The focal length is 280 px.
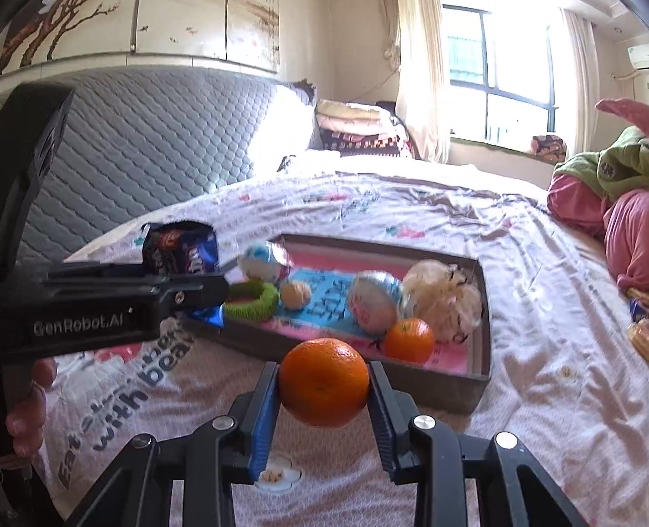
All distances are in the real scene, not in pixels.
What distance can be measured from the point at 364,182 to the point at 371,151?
3.806ft

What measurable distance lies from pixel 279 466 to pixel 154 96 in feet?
3.509

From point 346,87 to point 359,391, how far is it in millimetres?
3031

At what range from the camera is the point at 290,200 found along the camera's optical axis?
70.1cm

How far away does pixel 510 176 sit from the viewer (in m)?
2.286

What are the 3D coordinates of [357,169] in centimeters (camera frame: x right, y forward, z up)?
(13.9, 113.4, 40.2)

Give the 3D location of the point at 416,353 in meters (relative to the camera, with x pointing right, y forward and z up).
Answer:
(0.068, 0.190, -0.065)

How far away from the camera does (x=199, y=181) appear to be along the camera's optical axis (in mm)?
948

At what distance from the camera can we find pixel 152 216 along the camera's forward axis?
0.690 metres

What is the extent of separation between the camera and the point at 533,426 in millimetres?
141

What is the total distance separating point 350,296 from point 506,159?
9.569 feet

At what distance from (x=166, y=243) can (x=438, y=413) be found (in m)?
0.210

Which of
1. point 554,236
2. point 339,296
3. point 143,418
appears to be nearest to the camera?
point 143,418

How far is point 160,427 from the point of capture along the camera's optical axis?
0.525ft

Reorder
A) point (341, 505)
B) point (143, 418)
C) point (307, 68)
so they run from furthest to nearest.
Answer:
point (307, 68) → point (143, 418) → point (341, 505)

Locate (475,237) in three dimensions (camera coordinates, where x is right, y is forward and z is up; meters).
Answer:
(0.292, 0.489, 0.057)

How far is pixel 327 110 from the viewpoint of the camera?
1.825 metres

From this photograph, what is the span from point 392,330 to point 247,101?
1.350 meters

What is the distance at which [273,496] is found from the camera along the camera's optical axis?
0.123m

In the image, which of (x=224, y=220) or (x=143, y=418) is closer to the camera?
(x=143, y=418)

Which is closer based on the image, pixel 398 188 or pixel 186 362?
pixel 186 362

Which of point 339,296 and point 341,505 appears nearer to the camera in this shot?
point 341,505

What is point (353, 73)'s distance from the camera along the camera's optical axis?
2.386 m
